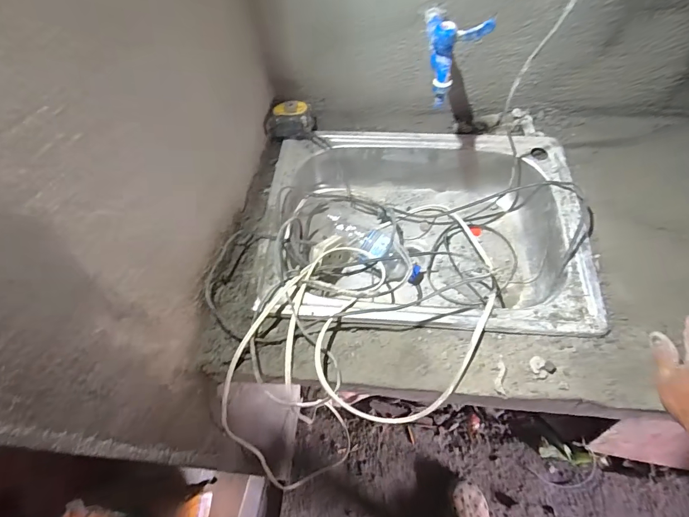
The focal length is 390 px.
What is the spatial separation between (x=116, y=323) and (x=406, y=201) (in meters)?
0.617

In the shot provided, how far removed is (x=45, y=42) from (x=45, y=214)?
124mm

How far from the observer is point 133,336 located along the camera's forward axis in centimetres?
40.4

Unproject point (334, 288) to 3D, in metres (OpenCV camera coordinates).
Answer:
(-0.015, 0.045, 0.590)

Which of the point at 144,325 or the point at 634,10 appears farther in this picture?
the point at 634,10

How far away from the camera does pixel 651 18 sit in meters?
0.595

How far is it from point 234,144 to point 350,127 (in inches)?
10.63

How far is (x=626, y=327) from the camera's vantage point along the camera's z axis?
1.840ft

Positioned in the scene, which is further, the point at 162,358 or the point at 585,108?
the point at 585,108

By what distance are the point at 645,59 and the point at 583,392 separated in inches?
22.00

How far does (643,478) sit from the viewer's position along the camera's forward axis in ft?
4.123

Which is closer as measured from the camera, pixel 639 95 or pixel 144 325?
pixel 144 325

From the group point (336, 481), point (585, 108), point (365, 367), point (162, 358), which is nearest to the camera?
point (162, 358)

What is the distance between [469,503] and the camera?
117.8 centimetres

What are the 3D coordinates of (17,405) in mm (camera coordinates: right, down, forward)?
(-235, 106, 283)

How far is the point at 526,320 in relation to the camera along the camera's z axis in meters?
0.551

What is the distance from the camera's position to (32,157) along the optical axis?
27.2cm

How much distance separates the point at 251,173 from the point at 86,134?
1.262 ft

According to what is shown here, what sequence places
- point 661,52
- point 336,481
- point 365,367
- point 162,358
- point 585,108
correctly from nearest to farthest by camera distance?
1. point 162,358
2. point 365,367
3. point 661,52
4. point 585,108
5. point 336,481

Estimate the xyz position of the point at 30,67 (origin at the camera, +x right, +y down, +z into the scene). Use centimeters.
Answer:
(-21.5, -13.1, 26.6)

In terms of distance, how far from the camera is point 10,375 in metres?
0.275

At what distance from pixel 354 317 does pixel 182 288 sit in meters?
0.241

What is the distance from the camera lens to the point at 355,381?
1.786 feet
